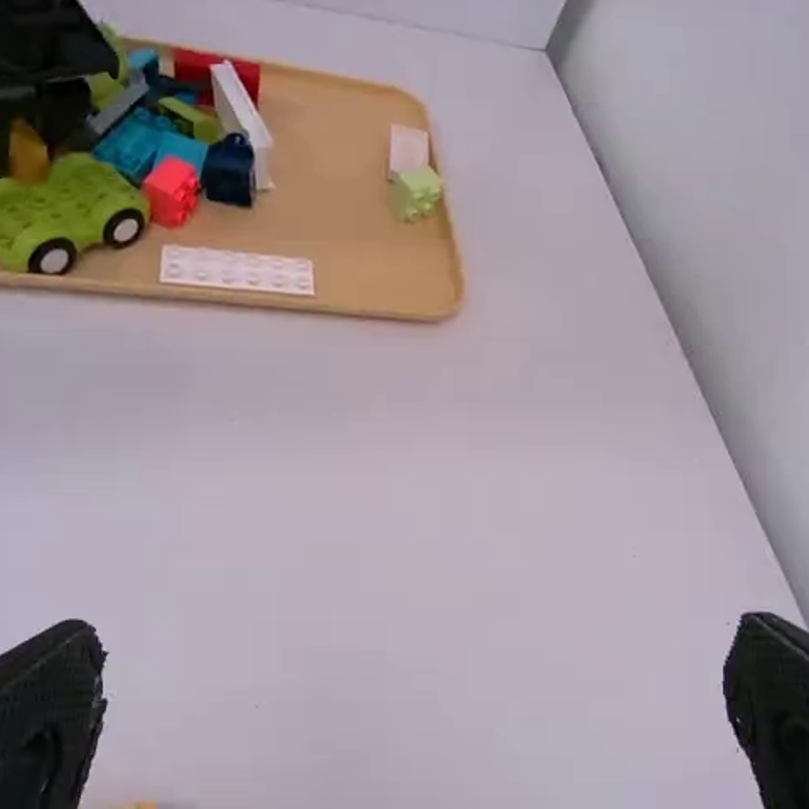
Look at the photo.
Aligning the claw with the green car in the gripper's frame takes 22 centimeters left and 1 centimeter up.
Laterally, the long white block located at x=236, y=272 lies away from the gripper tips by 12 centimeters left.
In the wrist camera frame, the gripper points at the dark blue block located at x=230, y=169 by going up.
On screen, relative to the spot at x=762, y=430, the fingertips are lower.
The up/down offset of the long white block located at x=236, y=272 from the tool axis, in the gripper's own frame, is 3 centimeters down.
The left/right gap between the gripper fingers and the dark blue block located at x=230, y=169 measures 13 centimeters left.
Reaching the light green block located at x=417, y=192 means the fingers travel 0 centimeters left, 0 centimeters up and 45 centimeters forward.
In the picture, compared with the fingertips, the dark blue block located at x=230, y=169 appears higher.
